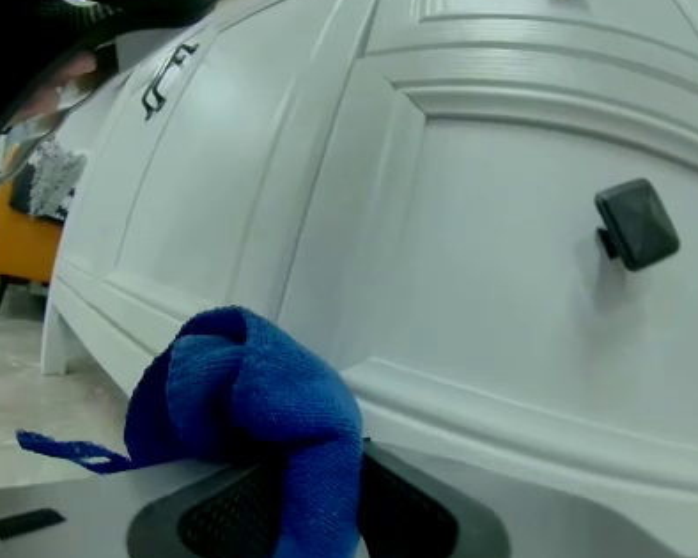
From the camera, how far is the white panelled sink cabinet seen at (502,291)?
10.0 cm
Need the farther of the bunched blue microfibre cloth seen at (263,397) and the spot at pixel (282,96) from the camera.
The spot at pixel (282,96)
The spot at pixel (158,146) is how far from the camera?
26.1 cm
If you measured straight from the spot at pixel (255,114) to the bunched blue microfibre cloth seen at (263,397) with a ruler, what would you get?
21.1 cm
the camera and the spot at pixel (255,114) less than 40 cm apart? Reply YES or NO.
YES
how far away is the spot at pixel (484,415) from the camera in this shot
8.9 cm
